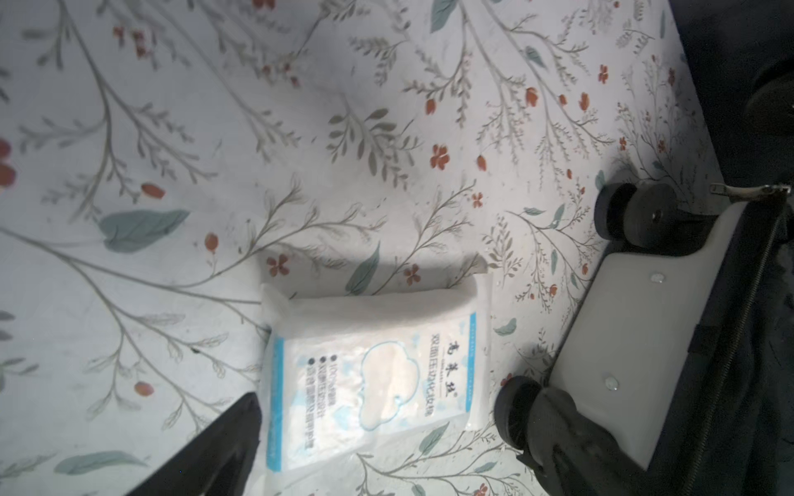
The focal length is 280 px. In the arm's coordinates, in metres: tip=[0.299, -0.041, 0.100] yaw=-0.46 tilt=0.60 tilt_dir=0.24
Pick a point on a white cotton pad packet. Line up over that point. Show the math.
White cotton pad packet: at (376, 366)
Going straight down, the gripper lands at: (343, 344)
Gap right in the picture ≈ 0.019 m
Gap up in the picture ≈ -0.015 m
Picture right, in the arm's axes = (cos(yaw), sin(yaw)) = (cos(-0.46), sin(-0.46)) = (0.896, -0.444)
Picture up, in the arm's axes = (-sin(yaw), cos(yaw)) = (0.444, 0.896)
Move = gap right · picture right + gap up · picture up = 0.019 · (0.896, -0.444) + (-0.015) · (0.444, 0.896) = (0.010, -0.022) m
Target = tip + move = (0.299, -0.041) + (0.010, -0.022) = (0.309, -0.063) m
Distance to move = √(0.010² + (-0.022)²) = 0.024 m
Lined up before the move (within 0.02 m)? 0.024 ≥ 0.02, so no
